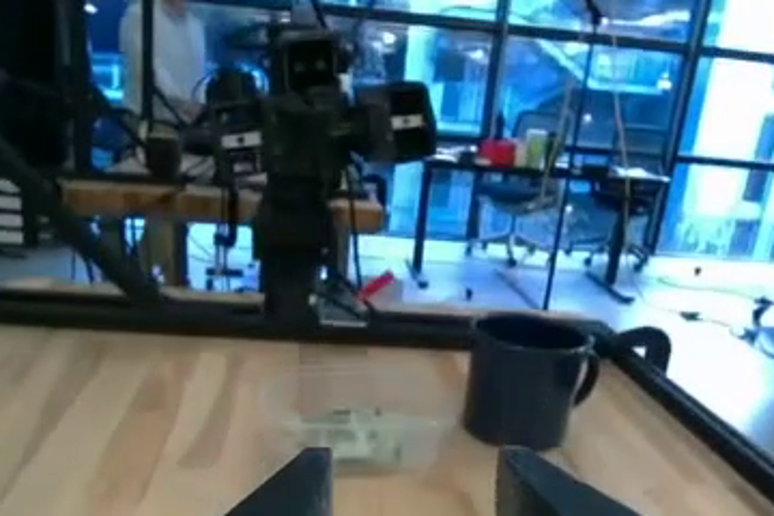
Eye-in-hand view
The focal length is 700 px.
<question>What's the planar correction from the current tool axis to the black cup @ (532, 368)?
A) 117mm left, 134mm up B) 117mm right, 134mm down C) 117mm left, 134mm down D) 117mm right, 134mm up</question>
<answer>B</answer>
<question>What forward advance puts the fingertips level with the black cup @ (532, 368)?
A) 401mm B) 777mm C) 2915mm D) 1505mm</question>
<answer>A</answer>
